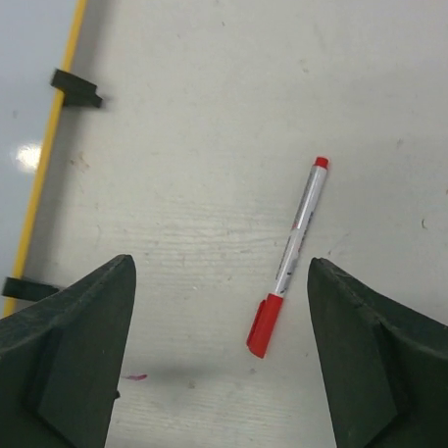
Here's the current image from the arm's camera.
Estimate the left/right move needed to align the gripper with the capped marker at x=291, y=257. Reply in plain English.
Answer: About 47 mm right, I think.
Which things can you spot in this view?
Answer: A red and white marker, two dark gripper fingers, a pale surface, and a yellow-edged panel with black clips.
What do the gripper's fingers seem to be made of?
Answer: They look like dark plastic or rubber.
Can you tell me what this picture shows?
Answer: A red and white capped marker lies on a pale, scuffed surface between two dark gripper fingers, with a yellow-edged panel along the left side.
